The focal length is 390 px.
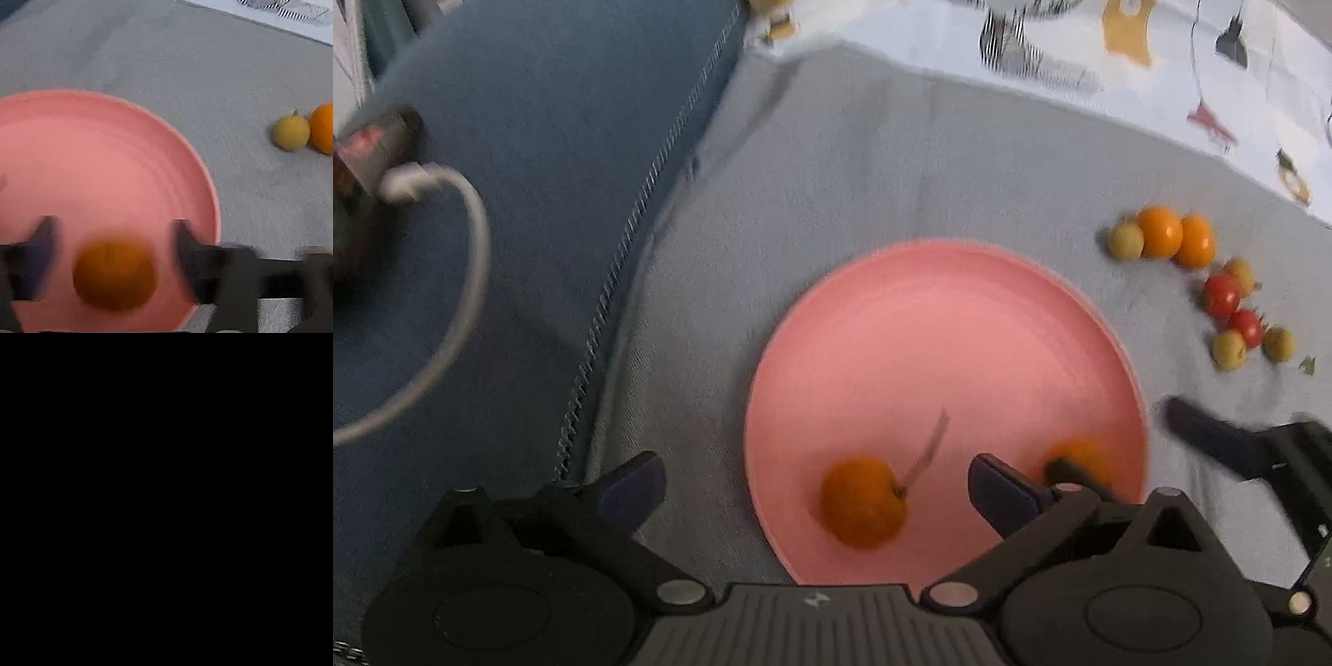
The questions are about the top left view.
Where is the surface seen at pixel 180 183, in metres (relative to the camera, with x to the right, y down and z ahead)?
(0.008, 0.010, 0.234)

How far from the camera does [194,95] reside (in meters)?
0.309

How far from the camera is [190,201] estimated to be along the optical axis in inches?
8.88

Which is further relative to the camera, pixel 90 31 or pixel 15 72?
pixel 90 31

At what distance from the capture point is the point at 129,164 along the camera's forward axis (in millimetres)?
249

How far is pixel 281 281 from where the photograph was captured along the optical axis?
90 mm

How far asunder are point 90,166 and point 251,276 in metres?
0.179

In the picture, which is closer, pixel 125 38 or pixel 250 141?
pixel 250 141

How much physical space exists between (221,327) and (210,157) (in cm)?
21.1

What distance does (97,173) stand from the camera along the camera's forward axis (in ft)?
0.806

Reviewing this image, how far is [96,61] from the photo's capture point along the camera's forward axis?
324 mm

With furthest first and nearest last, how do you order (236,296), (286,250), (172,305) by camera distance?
(286,250) → (172,305) → (236,296)

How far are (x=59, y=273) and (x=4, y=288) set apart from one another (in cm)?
13.8

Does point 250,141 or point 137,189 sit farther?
point 250,141

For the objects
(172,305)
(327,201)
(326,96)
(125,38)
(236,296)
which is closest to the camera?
(236,296)

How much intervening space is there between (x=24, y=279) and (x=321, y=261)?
7.2cm

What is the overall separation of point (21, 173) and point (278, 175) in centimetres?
17.3

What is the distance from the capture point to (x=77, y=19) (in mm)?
355

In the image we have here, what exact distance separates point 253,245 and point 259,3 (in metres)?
0.294

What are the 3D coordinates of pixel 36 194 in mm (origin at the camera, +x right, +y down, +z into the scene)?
(-80, 18, 235)

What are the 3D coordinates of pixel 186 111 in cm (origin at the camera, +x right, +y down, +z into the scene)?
(1.5, -4.2, 29.8)

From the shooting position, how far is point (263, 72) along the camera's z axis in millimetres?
333

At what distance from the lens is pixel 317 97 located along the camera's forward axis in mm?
315
